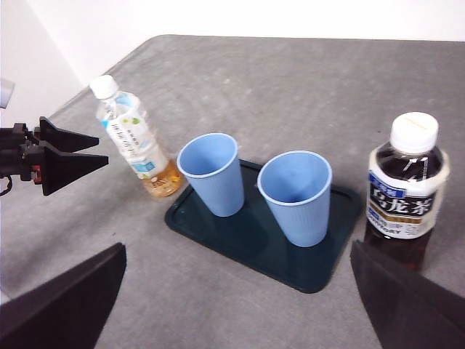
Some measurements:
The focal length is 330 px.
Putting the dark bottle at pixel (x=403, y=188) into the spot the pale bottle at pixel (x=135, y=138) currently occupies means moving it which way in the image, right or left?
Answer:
left
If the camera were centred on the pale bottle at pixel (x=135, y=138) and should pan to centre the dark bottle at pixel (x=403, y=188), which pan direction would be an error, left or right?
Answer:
left
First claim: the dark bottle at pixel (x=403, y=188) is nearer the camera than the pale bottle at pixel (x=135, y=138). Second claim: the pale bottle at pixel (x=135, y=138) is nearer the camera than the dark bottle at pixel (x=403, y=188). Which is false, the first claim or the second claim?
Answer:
the second claim
